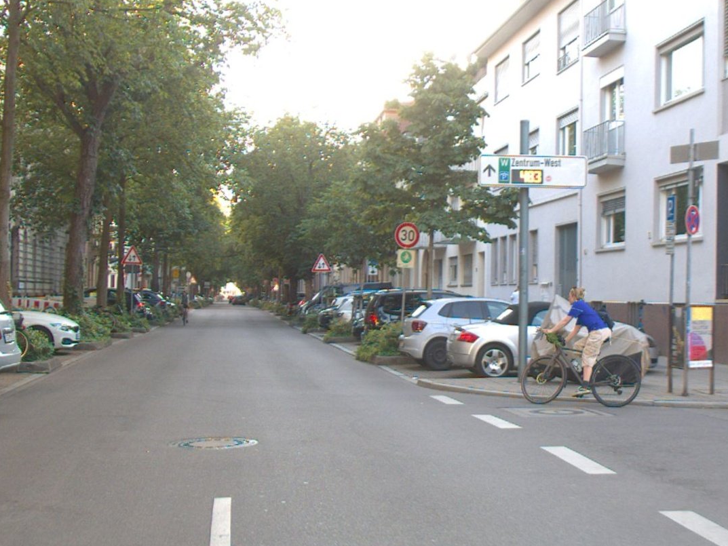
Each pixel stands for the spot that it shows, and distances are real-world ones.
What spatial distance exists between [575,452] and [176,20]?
497 inches

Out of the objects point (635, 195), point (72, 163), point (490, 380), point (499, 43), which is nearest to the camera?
point (490, 380)

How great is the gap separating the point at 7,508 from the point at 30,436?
163 inches

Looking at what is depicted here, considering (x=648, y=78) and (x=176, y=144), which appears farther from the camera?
(x=176, y=144)

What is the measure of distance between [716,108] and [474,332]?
745 centimetres

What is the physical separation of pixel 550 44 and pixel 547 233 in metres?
5.87

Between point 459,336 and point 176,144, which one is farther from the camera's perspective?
point 176,144

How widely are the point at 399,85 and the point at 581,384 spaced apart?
1235 centimetres

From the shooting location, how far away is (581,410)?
47.8 ft

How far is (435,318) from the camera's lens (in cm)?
2245

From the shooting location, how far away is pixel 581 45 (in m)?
32.1

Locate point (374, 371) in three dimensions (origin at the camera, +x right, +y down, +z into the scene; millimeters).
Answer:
(236, 1979, 23105)

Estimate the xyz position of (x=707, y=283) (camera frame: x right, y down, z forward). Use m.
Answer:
(7.34, 0.21, 23.05)

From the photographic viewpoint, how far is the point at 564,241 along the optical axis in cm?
3398

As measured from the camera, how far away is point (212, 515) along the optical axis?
7495 millimetres

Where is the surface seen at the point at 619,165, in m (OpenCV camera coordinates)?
(6.59, -2.66, 27.94)

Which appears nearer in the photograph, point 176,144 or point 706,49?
point 706,49

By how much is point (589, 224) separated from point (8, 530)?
25324mm

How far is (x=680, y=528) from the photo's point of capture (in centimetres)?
707

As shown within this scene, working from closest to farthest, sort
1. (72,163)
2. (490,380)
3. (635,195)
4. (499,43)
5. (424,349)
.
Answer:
(490,380) < (424,349) < (635,195) < (72,163) < (499,43)

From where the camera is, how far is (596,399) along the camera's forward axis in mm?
15127

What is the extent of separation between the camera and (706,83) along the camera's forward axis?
2349cm

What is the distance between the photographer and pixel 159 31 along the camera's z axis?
942 inches
